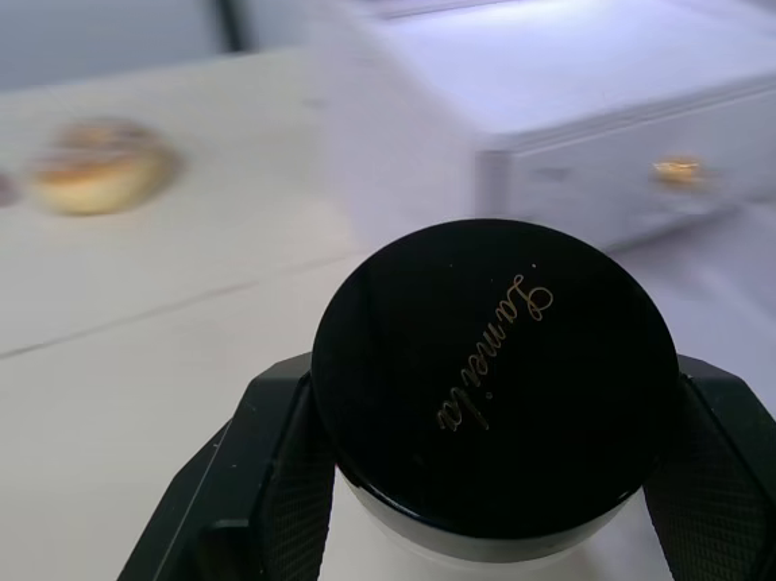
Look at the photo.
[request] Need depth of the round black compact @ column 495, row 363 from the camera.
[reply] roughly 7.5 cm
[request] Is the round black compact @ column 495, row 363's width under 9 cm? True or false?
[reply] true
